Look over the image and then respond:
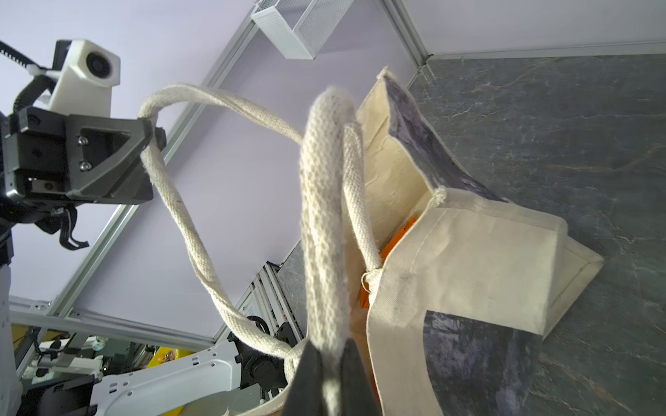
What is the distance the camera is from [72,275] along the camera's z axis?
0.55m

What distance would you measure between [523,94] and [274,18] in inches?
18.31

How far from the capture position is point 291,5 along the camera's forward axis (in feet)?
1.41

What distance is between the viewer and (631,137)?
35.0 cm

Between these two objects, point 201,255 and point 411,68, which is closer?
point 201,255

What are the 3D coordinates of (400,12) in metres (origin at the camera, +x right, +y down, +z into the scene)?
(0.171, -0.467, 0.660)

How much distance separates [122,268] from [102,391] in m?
0.34

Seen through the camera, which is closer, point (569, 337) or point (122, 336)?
point (569, 337)

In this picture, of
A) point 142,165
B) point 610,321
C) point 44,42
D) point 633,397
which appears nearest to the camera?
point 142,165

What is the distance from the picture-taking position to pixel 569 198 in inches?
14.44

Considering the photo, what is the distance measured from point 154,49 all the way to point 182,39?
55 millimetres

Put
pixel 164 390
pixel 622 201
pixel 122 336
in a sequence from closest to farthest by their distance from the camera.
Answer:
pixel 622 201, pixel 164 390, pixel 122 336

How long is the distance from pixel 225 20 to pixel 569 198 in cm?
66.1

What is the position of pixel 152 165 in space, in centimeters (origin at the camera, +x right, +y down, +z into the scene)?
(-15.2, -3.4, 21.5)

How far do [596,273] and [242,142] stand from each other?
662 millimetres

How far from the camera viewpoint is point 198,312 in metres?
0.76

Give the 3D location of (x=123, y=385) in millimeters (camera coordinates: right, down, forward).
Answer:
(-298, 237, 361)

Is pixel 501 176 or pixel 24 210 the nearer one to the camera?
pixel 24 210

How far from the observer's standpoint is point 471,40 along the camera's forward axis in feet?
1.97

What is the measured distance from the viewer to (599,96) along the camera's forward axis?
398 mm

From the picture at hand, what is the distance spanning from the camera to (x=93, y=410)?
32.6cm

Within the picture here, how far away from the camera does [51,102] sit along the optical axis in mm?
225

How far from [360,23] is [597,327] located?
705 millimetres
